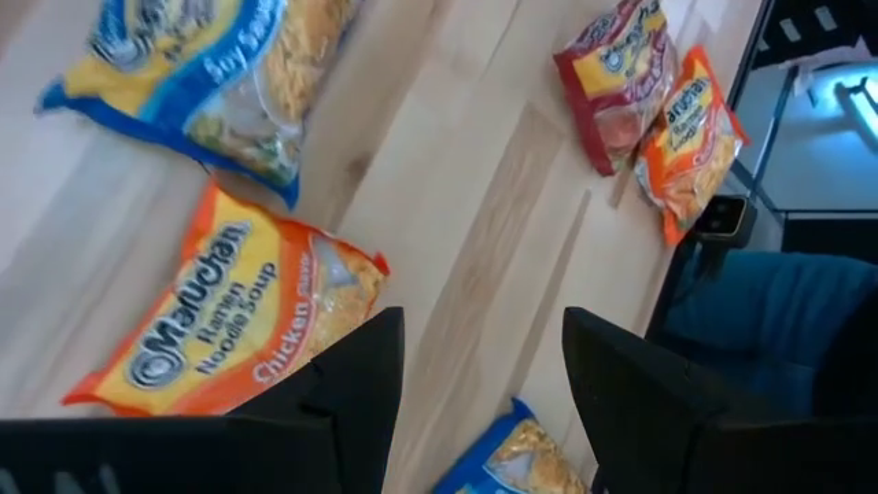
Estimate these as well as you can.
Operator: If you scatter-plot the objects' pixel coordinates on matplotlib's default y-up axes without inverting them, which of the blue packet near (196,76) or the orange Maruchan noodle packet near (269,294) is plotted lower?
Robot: The blue packet.
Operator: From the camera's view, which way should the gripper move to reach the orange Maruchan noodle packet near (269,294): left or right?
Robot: Left.
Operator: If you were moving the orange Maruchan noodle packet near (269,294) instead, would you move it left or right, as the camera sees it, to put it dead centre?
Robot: Right.
